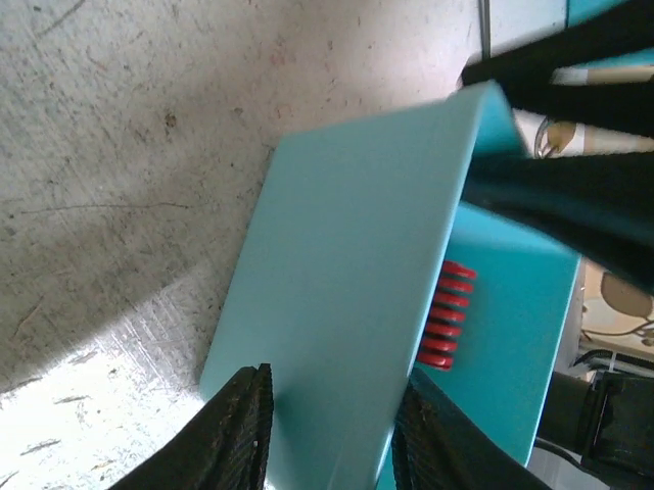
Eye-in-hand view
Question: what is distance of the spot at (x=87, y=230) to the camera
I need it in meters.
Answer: 0.097

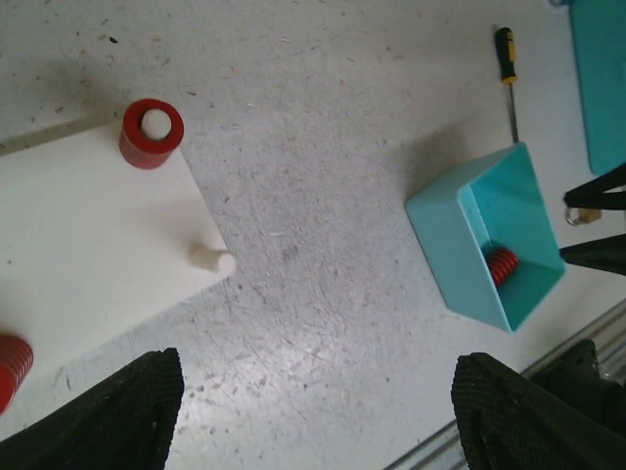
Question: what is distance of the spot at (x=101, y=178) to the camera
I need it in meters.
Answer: 0.230

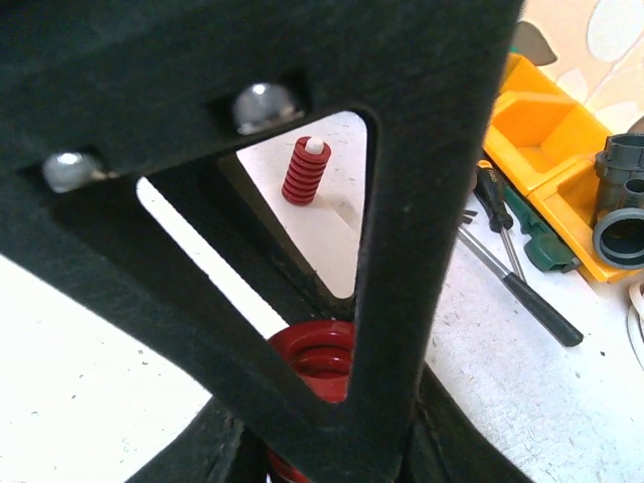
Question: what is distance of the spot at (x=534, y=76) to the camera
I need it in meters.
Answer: 0.571

